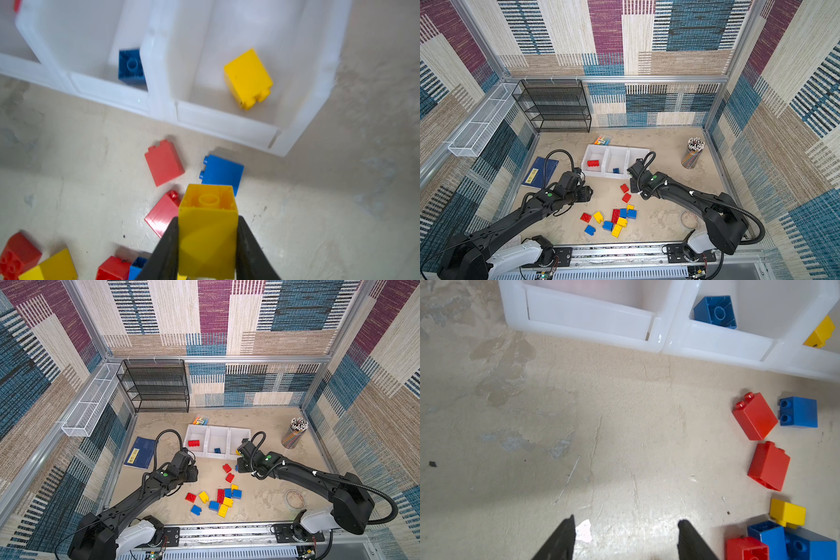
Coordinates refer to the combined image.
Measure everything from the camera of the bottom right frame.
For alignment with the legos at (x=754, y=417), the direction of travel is right.
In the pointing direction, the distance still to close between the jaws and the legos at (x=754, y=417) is 0.12 m.
